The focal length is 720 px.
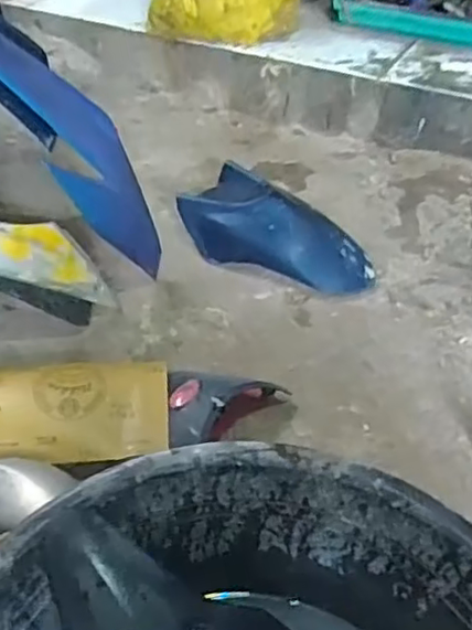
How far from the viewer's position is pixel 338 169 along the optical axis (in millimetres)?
1325

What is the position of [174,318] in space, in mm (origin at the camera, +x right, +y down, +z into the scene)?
(-86, 5, 1013)

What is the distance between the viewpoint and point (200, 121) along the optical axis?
1.456 metres

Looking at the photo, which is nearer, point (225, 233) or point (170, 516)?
point (170, 516)

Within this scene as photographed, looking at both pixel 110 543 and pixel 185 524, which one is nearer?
pixel 110 543

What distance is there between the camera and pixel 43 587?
54.7cm

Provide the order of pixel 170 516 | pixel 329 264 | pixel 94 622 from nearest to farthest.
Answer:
pixel 94 622 < pixel 170 516 < pixel 329 264

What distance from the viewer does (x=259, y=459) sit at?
57.3 cm

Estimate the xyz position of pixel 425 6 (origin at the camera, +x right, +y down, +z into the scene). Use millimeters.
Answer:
(346, -564, 1403)

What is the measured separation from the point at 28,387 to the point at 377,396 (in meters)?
0.431

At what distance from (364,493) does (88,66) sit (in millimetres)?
1270

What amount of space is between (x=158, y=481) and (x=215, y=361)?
0.388 m

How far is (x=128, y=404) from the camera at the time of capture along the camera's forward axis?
2.686 feet

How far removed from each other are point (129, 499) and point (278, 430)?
342 mm

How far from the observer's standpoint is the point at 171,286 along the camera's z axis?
3.501ft

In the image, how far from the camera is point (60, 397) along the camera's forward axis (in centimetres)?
81.4

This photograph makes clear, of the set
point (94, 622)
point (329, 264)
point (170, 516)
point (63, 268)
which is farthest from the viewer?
point (329, 264)

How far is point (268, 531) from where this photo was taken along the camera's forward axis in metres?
0.607

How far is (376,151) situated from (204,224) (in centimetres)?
43.2

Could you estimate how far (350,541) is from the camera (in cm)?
58.6

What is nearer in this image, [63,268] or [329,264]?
[63,268]

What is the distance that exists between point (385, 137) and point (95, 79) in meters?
0.621

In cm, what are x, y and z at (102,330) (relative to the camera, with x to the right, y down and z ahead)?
(-18.2, 2.2, 97.4)
